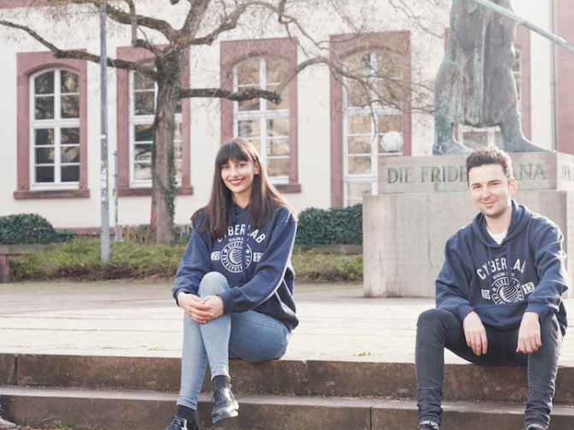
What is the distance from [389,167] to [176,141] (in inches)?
529

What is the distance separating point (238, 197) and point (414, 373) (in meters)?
1.23

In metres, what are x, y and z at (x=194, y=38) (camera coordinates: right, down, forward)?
(-1.54, -2.92, 17.83)

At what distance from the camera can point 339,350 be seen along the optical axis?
231 inches

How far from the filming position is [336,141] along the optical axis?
23656 millimetres

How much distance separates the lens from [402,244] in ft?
38.2

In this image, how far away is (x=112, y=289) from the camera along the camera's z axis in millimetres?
15938

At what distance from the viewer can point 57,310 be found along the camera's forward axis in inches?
403

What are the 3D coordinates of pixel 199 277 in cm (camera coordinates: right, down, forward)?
(-43, 31, 530)

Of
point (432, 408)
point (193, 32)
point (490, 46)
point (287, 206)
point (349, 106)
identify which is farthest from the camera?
point (349, 106)

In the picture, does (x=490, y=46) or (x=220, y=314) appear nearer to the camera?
(x=220, y=314)

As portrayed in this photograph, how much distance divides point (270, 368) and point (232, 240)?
68cm

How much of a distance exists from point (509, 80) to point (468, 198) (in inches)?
51.4

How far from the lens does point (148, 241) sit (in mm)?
20388

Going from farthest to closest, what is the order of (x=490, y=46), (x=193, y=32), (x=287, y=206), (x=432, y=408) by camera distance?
(x=193, y=32) > (x=490, y=46) > (x=287, y=206) > (x=432, y=408)

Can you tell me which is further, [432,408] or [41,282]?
[41,282]

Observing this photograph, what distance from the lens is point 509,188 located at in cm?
493

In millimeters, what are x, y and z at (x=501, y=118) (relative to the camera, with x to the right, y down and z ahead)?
(2249, -1013, 11456)

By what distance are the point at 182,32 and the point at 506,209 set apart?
45.8 ft

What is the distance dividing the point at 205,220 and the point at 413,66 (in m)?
15.9

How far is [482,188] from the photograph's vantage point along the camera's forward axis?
4.88 meters

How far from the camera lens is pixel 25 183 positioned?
24845 mm

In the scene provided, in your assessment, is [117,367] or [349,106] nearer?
[117,367]
